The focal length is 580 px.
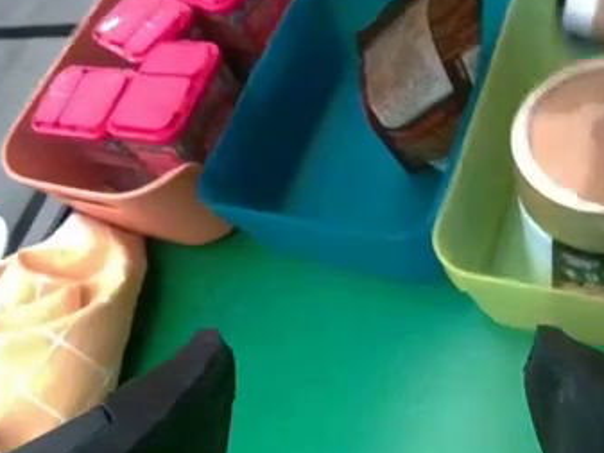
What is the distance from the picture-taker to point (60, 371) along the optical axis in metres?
0.30

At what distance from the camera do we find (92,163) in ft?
1.20

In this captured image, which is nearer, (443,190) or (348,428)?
(443,190)

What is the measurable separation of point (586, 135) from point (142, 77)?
23.3 centimetres

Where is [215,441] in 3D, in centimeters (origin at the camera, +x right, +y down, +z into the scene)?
(-1.3, 3.4, 9.0)

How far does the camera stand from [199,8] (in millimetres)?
347

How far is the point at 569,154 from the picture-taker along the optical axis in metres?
0.17

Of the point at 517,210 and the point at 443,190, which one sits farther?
the point at 517,210

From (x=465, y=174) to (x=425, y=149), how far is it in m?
0.06

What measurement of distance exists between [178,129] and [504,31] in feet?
0.54

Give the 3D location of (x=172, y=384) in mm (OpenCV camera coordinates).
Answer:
(-18, 22, 80)

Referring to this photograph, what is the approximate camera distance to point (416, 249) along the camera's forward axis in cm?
24.5

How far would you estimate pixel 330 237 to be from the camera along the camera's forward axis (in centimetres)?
26.0

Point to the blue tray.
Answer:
[303,165]

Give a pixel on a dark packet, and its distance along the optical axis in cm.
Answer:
(418, 56), 27.1 cm

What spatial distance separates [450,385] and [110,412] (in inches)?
8.67

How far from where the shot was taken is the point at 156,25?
346 mm

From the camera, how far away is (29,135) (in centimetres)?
36.1

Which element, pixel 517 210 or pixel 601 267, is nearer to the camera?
pixel 601 267
